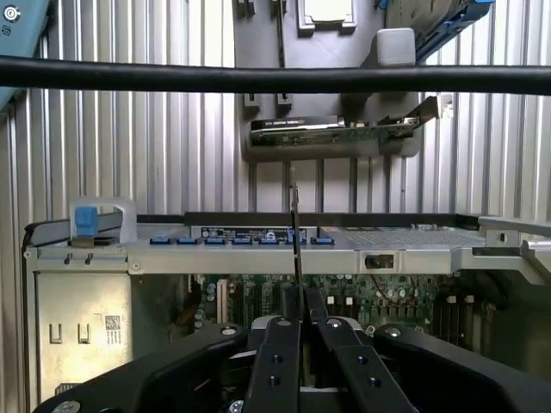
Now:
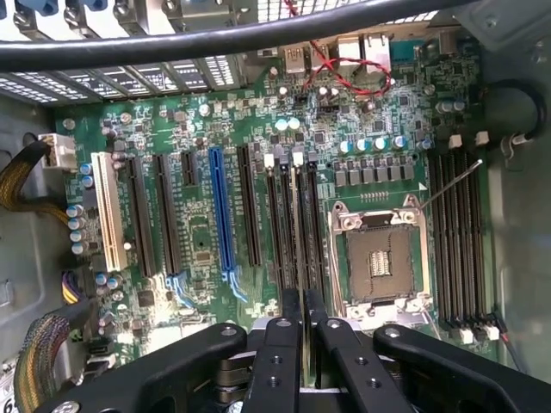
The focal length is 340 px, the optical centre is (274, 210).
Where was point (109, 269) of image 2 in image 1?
hidden
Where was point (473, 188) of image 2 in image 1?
[461, 327]
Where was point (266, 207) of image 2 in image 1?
hidden
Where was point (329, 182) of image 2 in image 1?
[366, 312]
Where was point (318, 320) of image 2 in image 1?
on the gripper
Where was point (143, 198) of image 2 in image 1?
[243, 309]
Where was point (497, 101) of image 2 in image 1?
[482, 275]
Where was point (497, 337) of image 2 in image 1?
out of view
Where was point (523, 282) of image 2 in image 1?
hidden
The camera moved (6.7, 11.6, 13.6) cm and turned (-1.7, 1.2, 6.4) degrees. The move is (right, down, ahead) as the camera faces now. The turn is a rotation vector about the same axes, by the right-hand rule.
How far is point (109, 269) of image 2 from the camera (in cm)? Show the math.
In image 1: hidden, so can't triangulate
Estimated depth ≈ 24.3 cm
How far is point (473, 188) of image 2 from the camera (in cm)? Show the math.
In image 1: (461, 327)
Lens distortion: small
Corrected for the turn = (461, 327) rotated by (1.7, -1.2, -6.4) degrees = (461, 294)
Disparity in y = 294 - 188 = 106 px
Pixels from centre = 294 - 210 = 84 px
Depth = (focal length * move down - pixels from centre * move ahead) / disparity = (340 * 11.6 - 84 * 13.6) / 106 = (3944 - 1142.4) / 106 = 2801.6 / 106 = 26.4 cm
